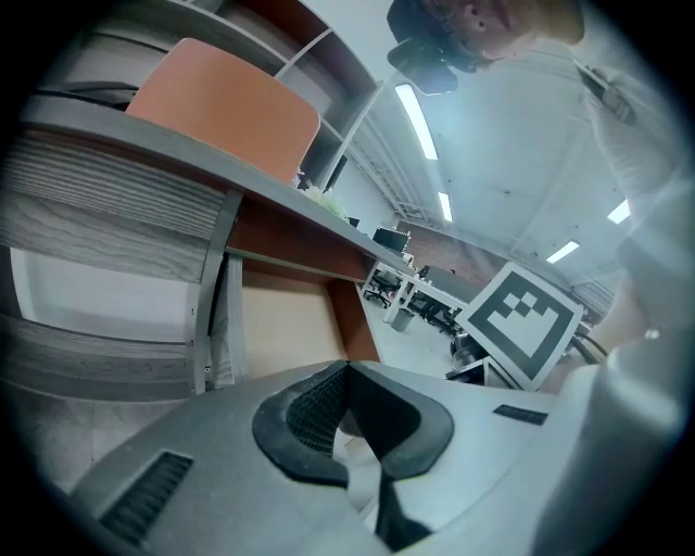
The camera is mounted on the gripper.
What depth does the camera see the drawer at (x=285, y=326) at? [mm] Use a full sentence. Measured from the camera, the drawer at (x=285, y=326) is 188 mm away.
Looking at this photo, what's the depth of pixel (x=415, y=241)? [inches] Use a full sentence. Along the camera's viewing axis, pixel (x=415, y=241) is 192.2 in out.
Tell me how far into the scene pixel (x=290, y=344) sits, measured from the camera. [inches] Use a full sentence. Pixel (x=290, y=344) lies at roughly 7.1 in from the camera.
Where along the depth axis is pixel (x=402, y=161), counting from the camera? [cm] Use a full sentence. The camera is separated from pixel (x=402, y=161) by 277.1 cm.
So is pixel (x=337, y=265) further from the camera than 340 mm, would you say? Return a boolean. false
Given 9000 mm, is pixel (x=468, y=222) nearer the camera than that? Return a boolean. true
